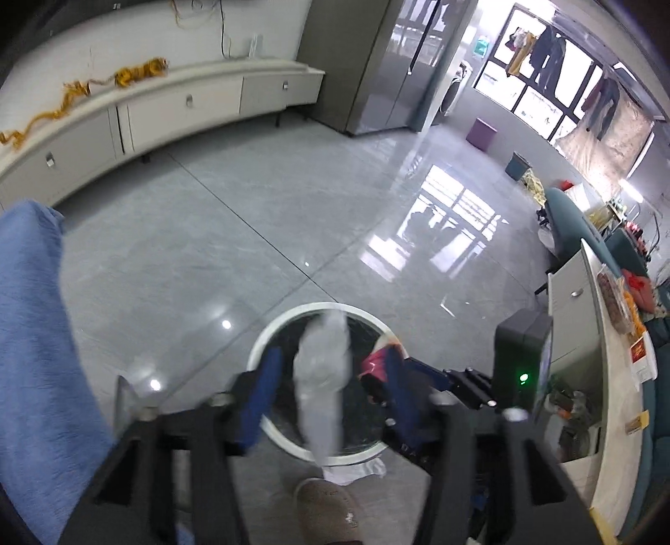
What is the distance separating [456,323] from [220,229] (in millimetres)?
868

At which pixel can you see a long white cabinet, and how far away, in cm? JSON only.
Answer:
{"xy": [176, 108], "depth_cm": 74.0}

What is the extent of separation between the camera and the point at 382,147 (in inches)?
58.71

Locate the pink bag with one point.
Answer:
[375,363]

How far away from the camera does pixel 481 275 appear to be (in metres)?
1.018

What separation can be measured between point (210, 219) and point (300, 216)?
0.327 metres

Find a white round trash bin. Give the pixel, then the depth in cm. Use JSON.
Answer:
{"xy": [274, 331], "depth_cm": 36.3}

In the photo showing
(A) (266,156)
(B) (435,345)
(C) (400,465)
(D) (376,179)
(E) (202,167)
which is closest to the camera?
(C) (400,465)

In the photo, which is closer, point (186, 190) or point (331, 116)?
point (186, 190)

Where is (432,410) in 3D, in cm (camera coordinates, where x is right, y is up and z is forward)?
(3.2, -4.0, 6.9)

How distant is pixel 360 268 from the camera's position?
2.757ft

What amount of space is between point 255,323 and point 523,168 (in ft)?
10.421

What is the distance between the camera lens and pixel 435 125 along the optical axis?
2.483 metres

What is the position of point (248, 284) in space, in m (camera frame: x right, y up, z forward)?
(-0.233, -0.003, 0.696)

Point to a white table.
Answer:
(612,377)

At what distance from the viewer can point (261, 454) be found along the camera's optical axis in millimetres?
456

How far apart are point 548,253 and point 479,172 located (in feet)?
3.099

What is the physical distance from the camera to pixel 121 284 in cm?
57.0

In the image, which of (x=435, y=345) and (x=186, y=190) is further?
(x=186, y=190)

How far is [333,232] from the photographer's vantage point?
90.3cm

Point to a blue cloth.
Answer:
(38, 356)

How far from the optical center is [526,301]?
40.75 inches
